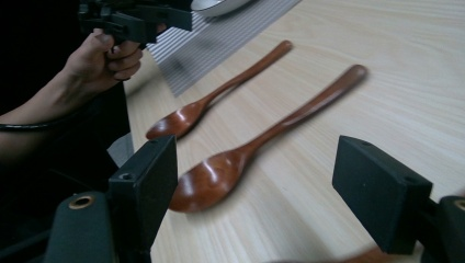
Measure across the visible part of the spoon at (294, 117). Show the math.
Actual size ≈ 18.2 cm
Endpoints: (171, 210), (363, 66)
Size in pixels = sqrt((363 - 171)^2 + (210 - 66)^2) = 240 px
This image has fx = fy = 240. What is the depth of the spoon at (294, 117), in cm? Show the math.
Depth = focal length * actual size / size in pixels = 240 * 18.2 / 240 = 18.2 cm
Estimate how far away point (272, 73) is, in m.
0.246
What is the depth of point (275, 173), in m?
0.170
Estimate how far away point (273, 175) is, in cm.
17.0
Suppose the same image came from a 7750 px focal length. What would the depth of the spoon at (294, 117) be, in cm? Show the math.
Depth = focal length * actual size / size in pixels = 7750 * 18.2 / 240 = 587.7 cm
